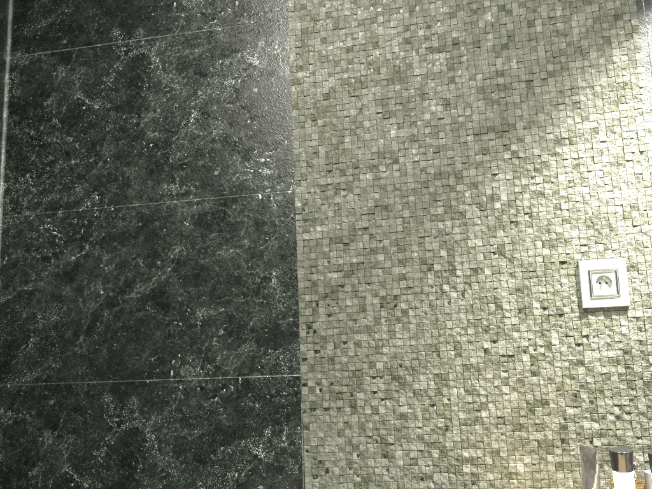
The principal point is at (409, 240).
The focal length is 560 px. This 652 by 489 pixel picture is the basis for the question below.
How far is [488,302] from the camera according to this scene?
1.55 meters

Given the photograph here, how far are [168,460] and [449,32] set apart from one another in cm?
153

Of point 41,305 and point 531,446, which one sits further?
point 41,305

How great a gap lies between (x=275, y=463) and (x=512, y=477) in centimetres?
67

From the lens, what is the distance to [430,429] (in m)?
1.53

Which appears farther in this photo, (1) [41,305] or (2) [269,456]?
(1) [41,305]

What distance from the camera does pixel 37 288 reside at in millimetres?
1802

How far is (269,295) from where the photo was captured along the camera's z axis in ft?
5.47

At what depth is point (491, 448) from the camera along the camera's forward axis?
4.94 feet

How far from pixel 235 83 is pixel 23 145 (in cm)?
78

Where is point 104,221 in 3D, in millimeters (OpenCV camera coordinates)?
(-981, -59, 1791)

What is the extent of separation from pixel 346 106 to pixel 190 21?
0.63 m

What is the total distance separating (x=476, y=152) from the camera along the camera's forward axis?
161 cm

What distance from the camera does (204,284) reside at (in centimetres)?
171

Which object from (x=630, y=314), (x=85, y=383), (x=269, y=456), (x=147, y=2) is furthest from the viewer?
(x=147, y=2)

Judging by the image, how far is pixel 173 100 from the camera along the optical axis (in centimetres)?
181

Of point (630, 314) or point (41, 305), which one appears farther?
point (41, 305)

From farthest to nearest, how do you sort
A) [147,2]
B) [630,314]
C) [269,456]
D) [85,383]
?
[147,2], [85,383], [269,456], [630,314]

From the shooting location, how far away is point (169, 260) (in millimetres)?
1736

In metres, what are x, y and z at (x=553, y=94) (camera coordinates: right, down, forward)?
(0.41, -0.42, 1.60)

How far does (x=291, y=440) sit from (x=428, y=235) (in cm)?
71

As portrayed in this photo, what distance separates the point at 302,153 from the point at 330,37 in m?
0.38

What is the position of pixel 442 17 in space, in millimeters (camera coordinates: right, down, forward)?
(102, -675, 1685)
